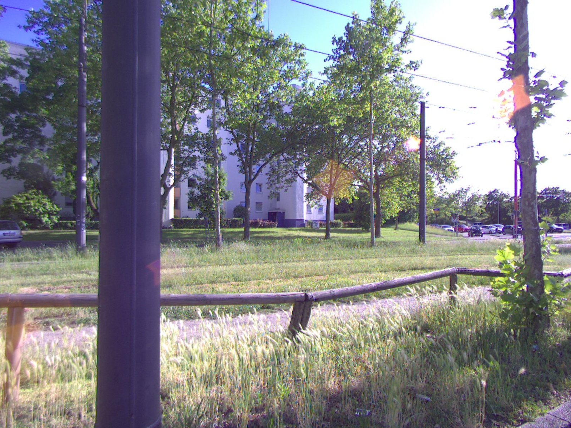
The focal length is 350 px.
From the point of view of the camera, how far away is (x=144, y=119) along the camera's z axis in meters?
1.89

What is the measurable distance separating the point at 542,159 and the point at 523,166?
0.20 m

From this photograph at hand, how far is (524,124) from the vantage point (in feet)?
14.6

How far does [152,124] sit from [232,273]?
6696 mm

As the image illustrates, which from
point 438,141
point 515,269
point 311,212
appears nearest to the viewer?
point 515,269

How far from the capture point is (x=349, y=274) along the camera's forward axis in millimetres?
8783

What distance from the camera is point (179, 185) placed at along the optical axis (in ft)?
149

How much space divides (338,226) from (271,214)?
11.3 meters

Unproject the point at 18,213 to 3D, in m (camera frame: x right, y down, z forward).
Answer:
(-24.58, -0.02, 31.24)

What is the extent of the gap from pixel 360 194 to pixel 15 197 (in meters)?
39.9

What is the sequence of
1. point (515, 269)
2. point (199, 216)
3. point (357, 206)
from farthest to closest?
point (357, 206) → point (199, 216) → point (515, 269)

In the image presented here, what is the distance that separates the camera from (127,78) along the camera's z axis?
71.3 inches

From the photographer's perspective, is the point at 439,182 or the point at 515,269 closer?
the point at 515,269

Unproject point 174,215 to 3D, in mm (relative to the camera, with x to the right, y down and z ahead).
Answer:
(-12795, 222, 39798)

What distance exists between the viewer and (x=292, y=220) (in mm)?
51721

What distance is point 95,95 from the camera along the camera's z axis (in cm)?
181

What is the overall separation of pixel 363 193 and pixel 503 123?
1493 inches

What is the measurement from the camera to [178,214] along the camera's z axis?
45299 millimetres

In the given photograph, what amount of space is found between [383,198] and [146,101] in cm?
4163

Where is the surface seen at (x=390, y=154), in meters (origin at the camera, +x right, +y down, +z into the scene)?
(9.15, -4.94, 31.11)

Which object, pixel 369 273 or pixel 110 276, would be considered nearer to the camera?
pixel 110 276

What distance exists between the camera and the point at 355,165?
3333 centimetres

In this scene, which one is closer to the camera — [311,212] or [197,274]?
[197,274]
